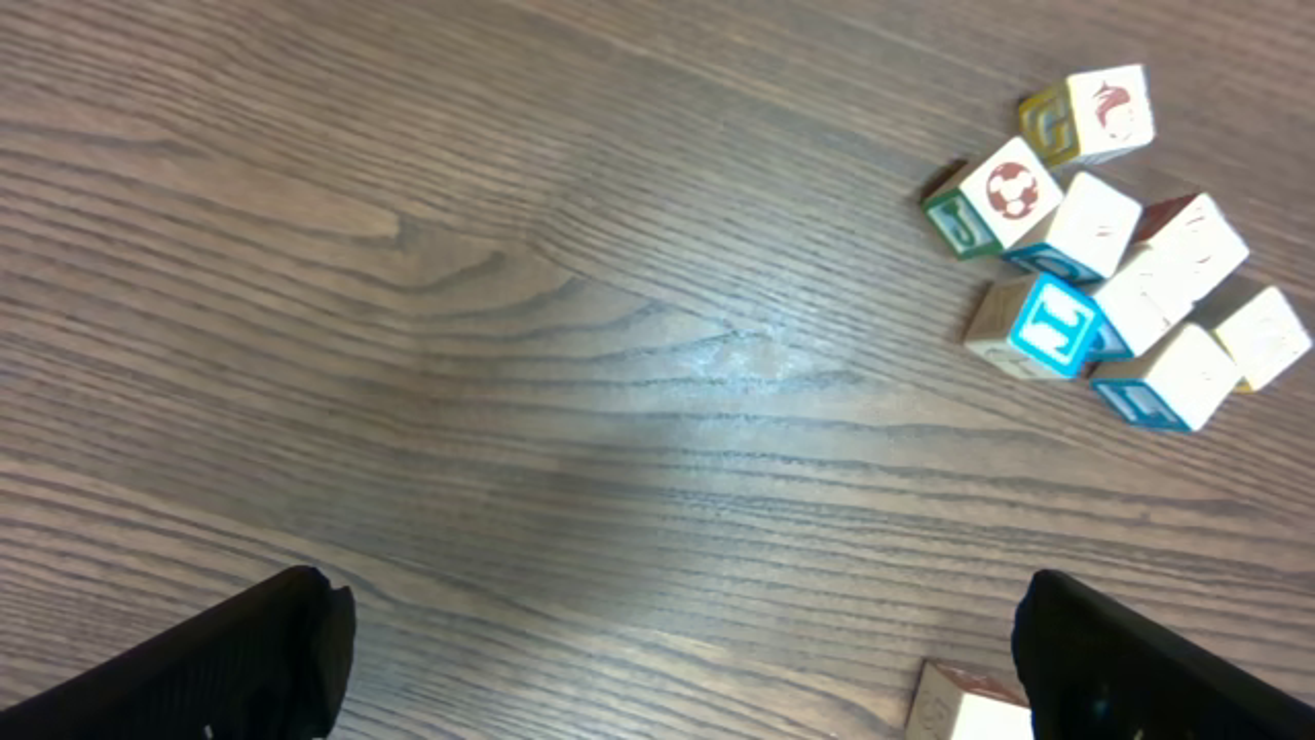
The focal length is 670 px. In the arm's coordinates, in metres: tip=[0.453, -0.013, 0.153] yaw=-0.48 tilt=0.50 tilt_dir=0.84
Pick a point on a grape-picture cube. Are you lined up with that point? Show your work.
Grape-picture cube: at (1001, 194)
Spot straight below the gripper: (600, 471)
Gap right in the picture ≈ 0.144 m
Gap up in the picture ≈ 0.104 m
Picture right, in the arm's axes = (cos(yaw), sin(yaw)) = (cos(-0.48), sin(-0.48)) = (0.887, -0.462)
Picture up, in the arm's axes = (-sin(yaw), cos(yaw)) = (0.462, 0.887)
Move = gap right · picture right + gap up · picture up = 0.144 · (0.887, -0.462) + 0.104 · (0.462, 0.887) = (0.176, 0.026) m
Target = tip + move = (0.453, -0.013) + (0.176, 0.026) = (0.629, 0.013) m
Length of the move = √(0.176² + 0.026²) = 0.178 m
Lined up (within 0.02 m)? 0.178 ≥ 0.02, so no
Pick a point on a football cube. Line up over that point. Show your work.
Football cube: at (1083, 120)
Spot straight below the gripper: (600, 471)
Gap right in the picture ≈ 0.178 m
Gap up in the picture ≈ 0.134 m
Picture right, in the arm's axes = (cos(yaw), sin(yaw)) = (cos(-0.48), sin(-0.48)) = (0.887, -0.462)
Picture up, in the arm's axes = (-sin(yaw), cos(yaw)) = (0.462, 0.887)
Move = gap right · picture right + gap up · picture up = 0.178 · (0.887, -0.462) + 0.134 · (0.462, 0.887) = (0.220, 0.037) m
Target = tip + move = (0.453, -0.013) + (0.220, 0.037) = (0.673, 0.024) m
Length of the move = √(0.220² + 0.037²) = 0.223 m
Lined up before the move (within 0.02 m)? 0.223 ≥ 0.02, so no
